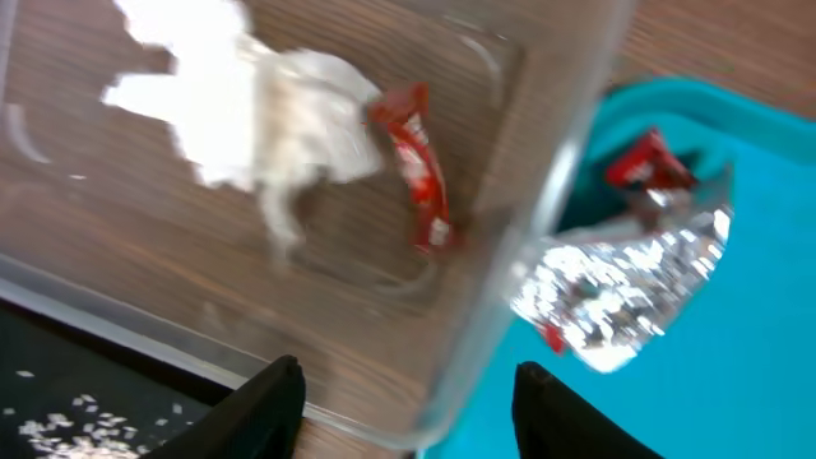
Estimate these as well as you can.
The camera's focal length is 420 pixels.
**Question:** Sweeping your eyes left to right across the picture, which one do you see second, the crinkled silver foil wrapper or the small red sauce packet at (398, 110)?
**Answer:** The crinkled silver foil wrapper

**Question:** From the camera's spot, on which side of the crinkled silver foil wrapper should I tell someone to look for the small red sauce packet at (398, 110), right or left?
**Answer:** Left

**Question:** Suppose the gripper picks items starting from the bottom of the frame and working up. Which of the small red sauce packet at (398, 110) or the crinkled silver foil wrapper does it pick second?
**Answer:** The small red sauce packet

